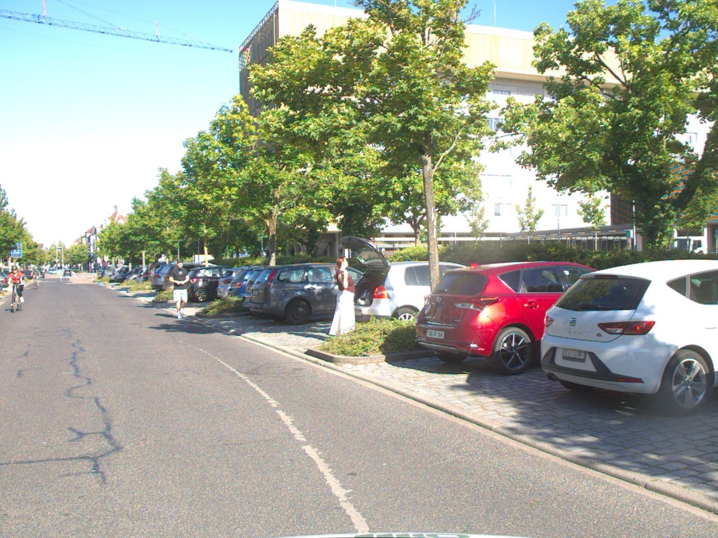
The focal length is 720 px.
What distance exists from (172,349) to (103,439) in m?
7.65

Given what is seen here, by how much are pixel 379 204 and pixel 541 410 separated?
1079 inches

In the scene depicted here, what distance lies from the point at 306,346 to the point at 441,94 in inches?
218

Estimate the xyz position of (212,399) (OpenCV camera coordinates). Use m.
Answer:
(-1.77, 1.50, 8.79)

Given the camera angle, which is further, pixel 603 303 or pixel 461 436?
pixel 603 303

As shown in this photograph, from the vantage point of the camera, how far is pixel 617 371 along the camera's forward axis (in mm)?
7124

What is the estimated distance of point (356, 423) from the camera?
739 centimetres

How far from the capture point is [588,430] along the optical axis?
22.6 ft

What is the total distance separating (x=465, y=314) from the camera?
986 centimetres

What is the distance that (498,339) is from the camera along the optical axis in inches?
383

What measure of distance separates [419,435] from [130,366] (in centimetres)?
650

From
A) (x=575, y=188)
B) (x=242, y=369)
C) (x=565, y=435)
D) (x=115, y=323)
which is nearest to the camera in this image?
(x=565, y=435)

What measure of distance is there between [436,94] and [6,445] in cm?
804

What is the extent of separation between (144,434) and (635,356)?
480 cm

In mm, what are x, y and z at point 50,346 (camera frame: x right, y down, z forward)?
(-6450, 1551, 15301)

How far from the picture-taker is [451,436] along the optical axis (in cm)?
691

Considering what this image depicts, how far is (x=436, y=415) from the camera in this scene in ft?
26.0

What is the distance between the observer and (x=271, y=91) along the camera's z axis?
41.7 ft

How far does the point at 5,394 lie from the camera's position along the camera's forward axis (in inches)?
370

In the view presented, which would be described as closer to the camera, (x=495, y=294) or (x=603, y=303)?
(x=603, y=303)

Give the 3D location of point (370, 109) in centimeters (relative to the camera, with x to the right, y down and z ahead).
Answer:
(20, -270, 1283)

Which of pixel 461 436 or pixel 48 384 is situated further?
pixel 48 384

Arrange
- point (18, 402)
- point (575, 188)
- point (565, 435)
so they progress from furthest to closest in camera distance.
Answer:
point (575, 188)
point (18, 402)
point (565, 435)
